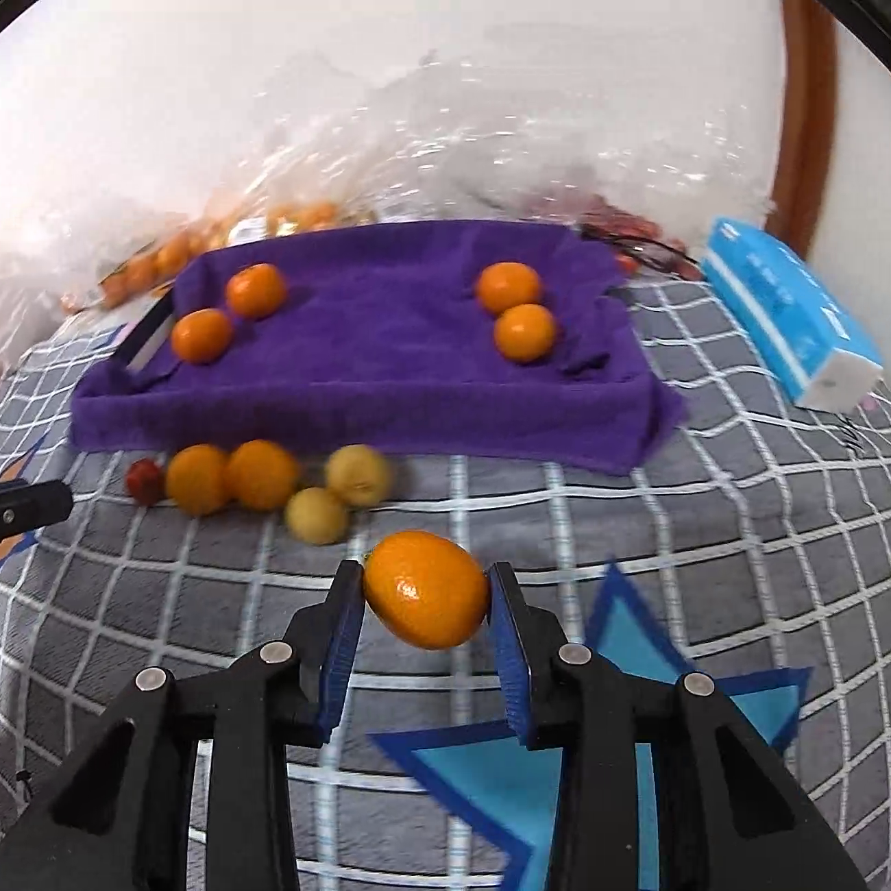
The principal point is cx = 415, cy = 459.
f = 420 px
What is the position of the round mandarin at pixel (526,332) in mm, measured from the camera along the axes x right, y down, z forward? (53, -70, 210)
